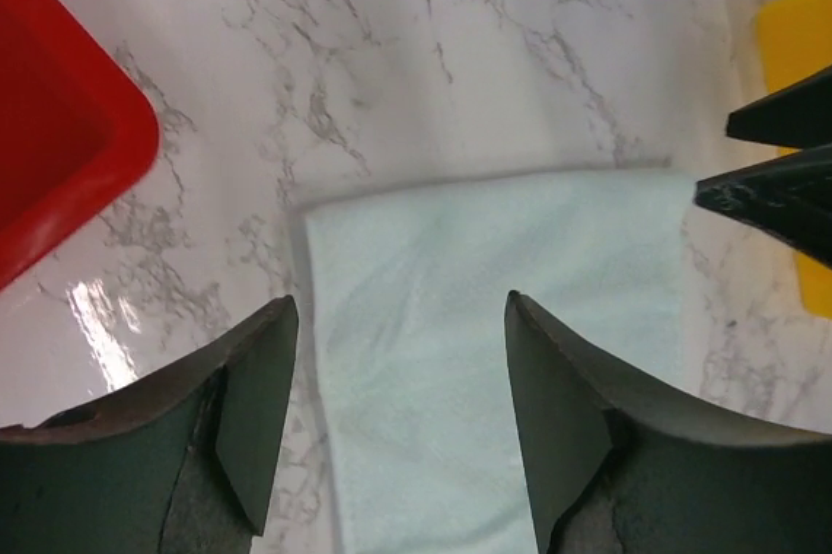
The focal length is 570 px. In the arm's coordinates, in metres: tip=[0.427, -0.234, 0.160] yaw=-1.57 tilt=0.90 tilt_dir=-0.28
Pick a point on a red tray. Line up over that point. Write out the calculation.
Red tray: at (44, 131)
Going straight down, the gripper lands at: (305, 267)
Error right in the image ≈ -0.112 m
Error up in the image ≈ 0.061 m
Image right, in the arm's axes = (cos(yaw), sin(yaw)) = (cos(-1.57), sin(-1.57)) = (0.001, -1.000)
Image up, in the arm's axes = (-sin(yaw), cos(yaw)) = (1.000, 0.001)
Move = error right × image right + error up × image up = -0.112 × (0.001, -1.000) + 0.061 × (1.000, 0.001) = (0.061, 0.112) m
Goal = tip + move = (0.427, -0.234) + (0.061, 0.112) = (0.488, -0.122) m
Length of the move = √(0.061² + 0.112²) = 0.128 m
Already lined up (within 0.02 m)? 0.128 ≥ 0.02, so no
